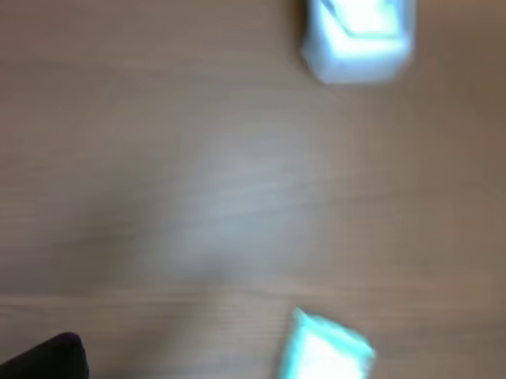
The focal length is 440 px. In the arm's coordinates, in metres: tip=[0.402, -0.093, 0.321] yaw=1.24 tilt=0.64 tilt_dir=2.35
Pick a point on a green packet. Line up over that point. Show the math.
Green packet: pixel (326, 364)
Going straight down, the gripper lands at: (194, 276)
Gap right in the picture ~ 0.130 m
Gap up in the picture ~ -0.088 m
Picture right, in the arm's axes = (cos(yaw), sin(yaw)) = (cos(1.24), sin(1.24)) = (0.325, 0.946)
Picture up, in the arm's axes = (-sin(yaw), cos(yaw)) = (-0.946, 0.325)
Move = gap right * picture right + gap up * picture up = 0.130 * (0.325, 0.946) + (-0.088) * (-0.946, 0.325) = (0.125, 0.094) m
Goal = tip + move = (0.402, -0.093) + (0.125, 0.094) = (0.527, 0.001) m
Length of the move = sqrt(0.125**2 + 0.094**2) = 0.156 m
Lined up to begin with (within 0.02 m)? 0.156 >= 0.02, so no
